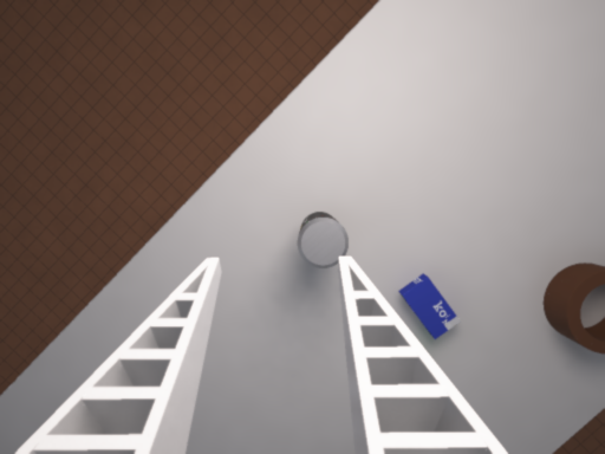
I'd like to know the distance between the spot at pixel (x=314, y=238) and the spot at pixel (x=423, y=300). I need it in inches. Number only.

8.2

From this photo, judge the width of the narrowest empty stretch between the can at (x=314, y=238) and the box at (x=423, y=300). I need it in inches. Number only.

4.4

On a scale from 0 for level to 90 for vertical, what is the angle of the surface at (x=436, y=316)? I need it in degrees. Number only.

0

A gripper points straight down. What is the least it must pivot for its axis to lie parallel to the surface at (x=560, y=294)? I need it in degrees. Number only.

0

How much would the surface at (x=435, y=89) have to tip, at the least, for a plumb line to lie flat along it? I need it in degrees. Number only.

90

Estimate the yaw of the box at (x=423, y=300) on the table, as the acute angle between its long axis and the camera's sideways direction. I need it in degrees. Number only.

53

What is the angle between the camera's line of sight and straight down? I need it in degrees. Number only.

5

